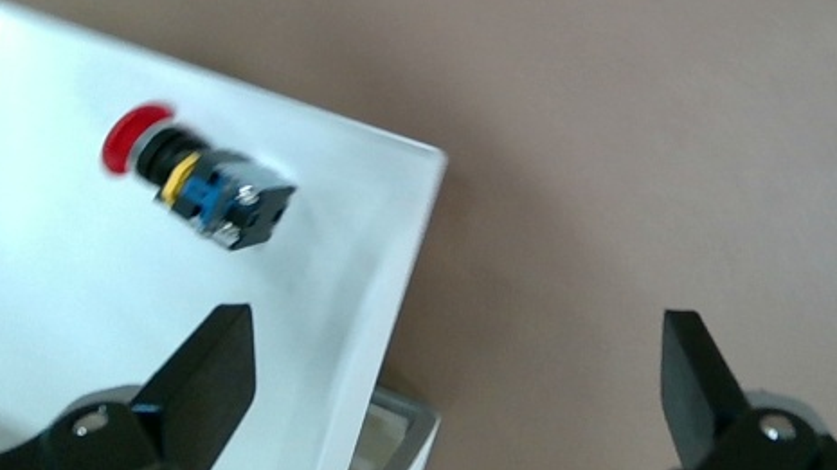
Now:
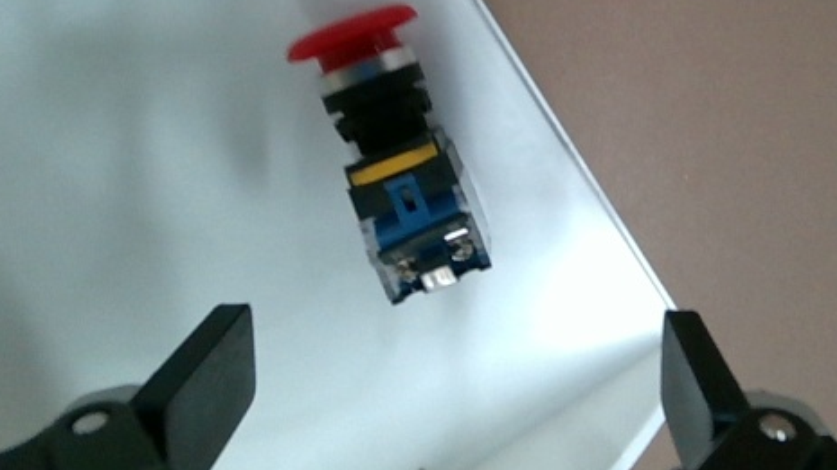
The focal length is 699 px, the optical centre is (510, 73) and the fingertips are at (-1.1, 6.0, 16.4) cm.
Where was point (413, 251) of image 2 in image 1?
[220, 217]
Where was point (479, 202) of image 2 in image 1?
[271, 172]
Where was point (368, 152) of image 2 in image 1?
[162, 183]
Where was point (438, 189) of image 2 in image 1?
[211, 176]
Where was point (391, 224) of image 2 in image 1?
[201, 211]
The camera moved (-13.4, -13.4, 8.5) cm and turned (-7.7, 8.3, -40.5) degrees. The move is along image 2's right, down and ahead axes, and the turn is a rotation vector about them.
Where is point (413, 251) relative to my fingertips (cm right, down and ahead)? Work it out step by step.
In image 1: (220, 217)
Lens distortion: small
Without the rotation = (220, 217) rotated by (7.7, -8.3, 40.5) degrees = (106, -139)
Parallax in y = -139 - 251 = -390 px
Pixels from centre = -139 - 73 = -212 px
Depth = (focal length * move down - pixels from centre * move ahead) / parallax = (699 * (-13.4) - (-212) * 8.5) / (-390) = (-9366.6 - (-1802)) / (-390) = -7564.6 / (-390) = 19.4 cm
Right of the camera = (x - centre x) * depth / focal length = (413 - 510) * 19.4 / 699 = -2.7 cm
Down from the camera = (y - centre y) * depth / focal length = (251 - 73) * 19.4 / 699 = 4.9 cm
Offset = (right, down, depth) - fingertips = (-2.7, 4.9, 19.4) - (-1.1, 6.0, 16.4) = (-1.6, -1.1, 3.0) cm
If I closed now, would that point be between the fingertips? no
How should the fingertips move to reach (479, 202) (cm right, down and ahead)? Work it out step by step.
In image 1: (271, 172)
Lens distortion: small
Without the rotation = (271, 172) rotated by (7.7, -8.3, 40.5) degrees = (182, -139)
Parallax in y = -139 - 202 = -341 px
Pixels from centre = -139 - 73 = -212 px
Depth = (focal length * move down - pixels from centre * move ahead) / parallax = (699 * (-13.4) - (-212) * 8.5) / (-341) = (-9366.6 - (-1802)) / (-341) = -7564.6 / (-341) = 22.2 cm
Right of the camera = (x - centre x) * depth / focal length = (479 - 510) * 22.2 / 699 = -1.0 cm
Down from the camera = (y - centre y) * depth / focal length = (202 - 73) * 22.2 / 699 = 4.1 cm
Offset = (right, down, depth) - fingertips = (-1.0, 4.1, 22.2) - (-1.1, 6.0, 16.4) = (0.1, -1.9, 5.8) cm
If I closed now, would that point be between the fingertips? no
